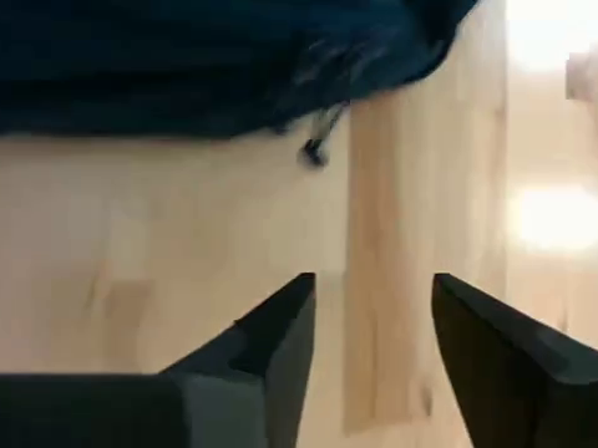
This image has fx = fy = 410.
Is the backpack seen at <202, 69> on the left or right of the gripper as seen in the photo? -> left
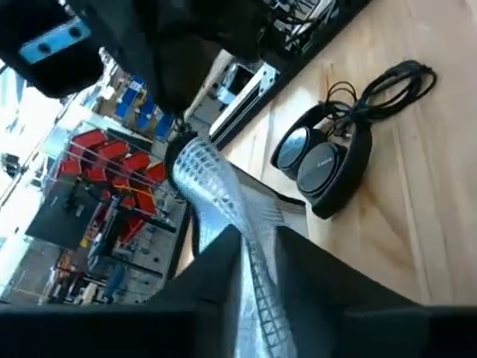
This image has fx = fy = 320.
Is the black headphones seen at <324, 164> on the left or right of the gripper as seen in the photo? -> right
